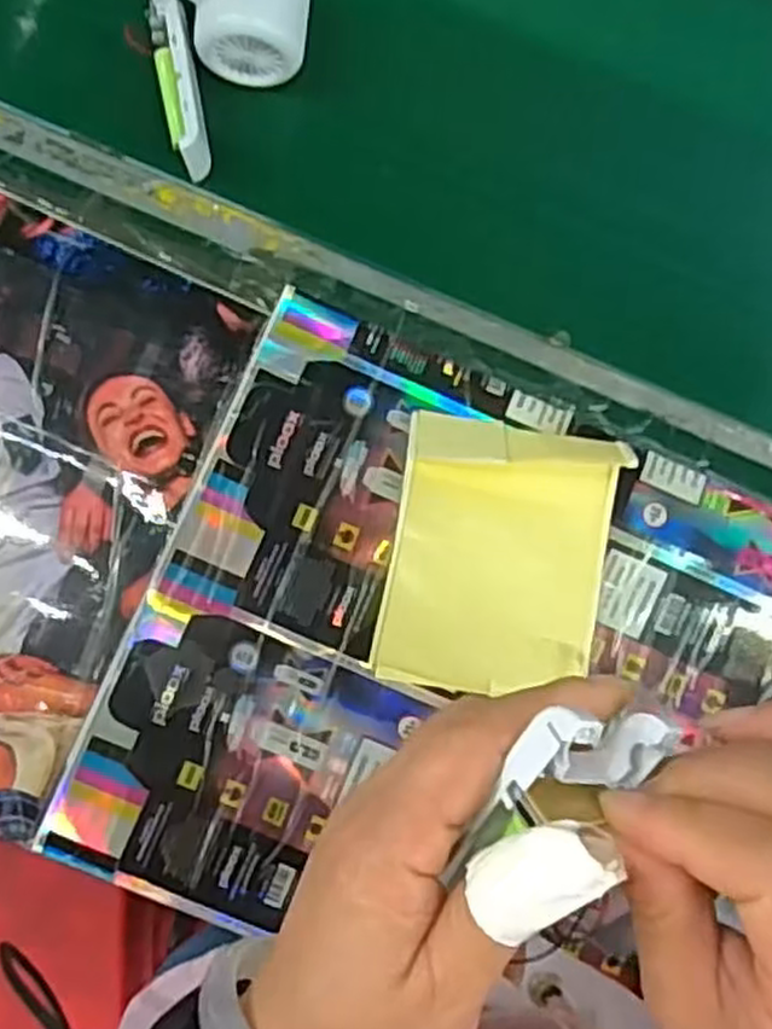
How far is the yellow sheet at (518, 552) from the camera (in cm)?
46.2
